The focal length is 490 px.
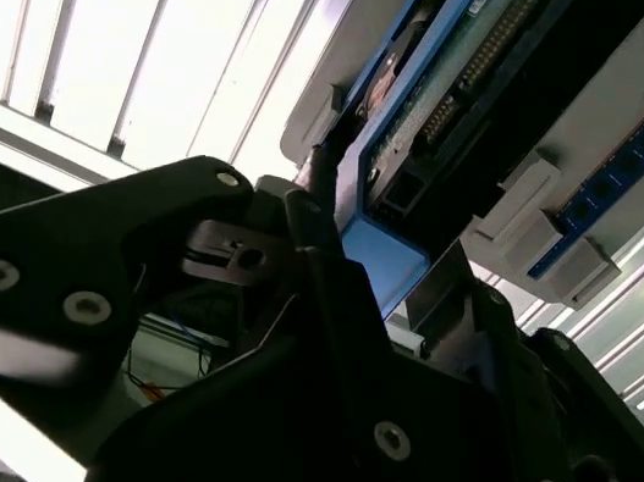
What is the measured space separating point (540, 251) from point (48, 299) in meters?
0.247

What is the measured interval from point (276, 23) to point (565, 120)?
0.499 feet

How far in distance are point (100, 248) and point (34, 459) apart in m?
0.031

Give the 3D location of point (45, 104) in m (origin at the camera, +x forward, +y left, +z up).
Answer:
(0.263, 0.148, 0.073)

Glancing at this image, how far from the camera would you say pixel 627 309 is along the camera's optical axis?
0.316 meters

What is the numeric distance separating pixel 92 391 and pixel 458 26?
0.371 ft

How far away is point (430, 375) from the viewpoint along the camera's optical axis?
3.50 inches

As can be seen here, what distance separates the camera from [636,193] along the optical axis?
0.261 m

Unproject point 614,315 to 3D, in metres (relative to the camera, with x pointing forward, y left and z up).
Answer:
(0.319, -0.198, -0.051)

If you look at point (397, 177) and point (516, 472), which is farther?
point (397, 177)

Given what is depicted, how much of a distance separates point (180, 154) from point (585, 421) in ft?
0.772

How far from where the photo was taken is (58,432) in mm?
64

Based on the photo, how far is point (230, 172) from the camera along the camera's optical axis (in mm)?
113

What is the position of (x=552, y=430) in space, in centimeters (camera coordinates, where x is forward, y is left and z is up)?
(8.3, -4.1, -3.3)

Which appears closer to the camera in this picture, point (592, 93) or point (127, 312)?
point (127, 312)

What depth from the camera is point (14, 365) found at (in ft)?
0.215

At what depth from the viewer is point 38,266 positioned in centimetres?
7.2

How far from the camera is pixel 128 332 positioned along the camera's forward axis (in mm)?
70

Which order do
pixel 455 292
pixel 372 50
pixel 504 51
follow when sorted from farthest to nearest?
pixel 372 50, pixel 455 292, pixel 504 51

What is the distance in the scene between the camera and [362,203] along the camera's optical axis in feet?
0.389

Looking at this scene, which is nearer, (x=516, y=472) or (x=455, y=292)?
(x=516, y=472)

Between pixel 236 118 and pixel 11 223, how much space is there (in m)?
0.195

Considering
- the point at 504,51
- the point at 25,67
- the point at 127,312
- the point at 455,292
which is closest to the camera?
the point at 127,312
